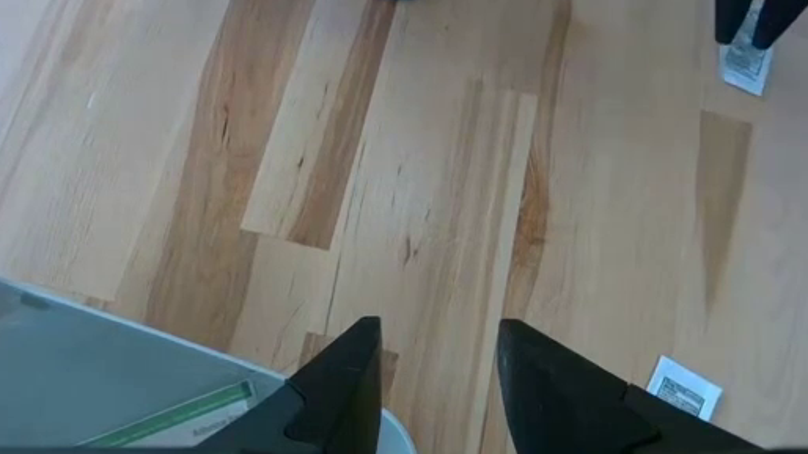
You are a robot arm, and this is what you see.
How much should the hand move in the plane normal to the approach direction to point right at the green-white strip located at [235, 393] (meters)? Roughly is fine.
0.08 to the left, 0.08 down
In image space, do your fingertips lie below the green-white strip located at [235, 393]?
no
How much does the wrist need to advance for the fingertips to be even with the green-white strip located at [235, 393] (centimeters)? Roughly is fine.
9
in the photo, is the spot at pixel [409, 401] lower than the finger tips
yes
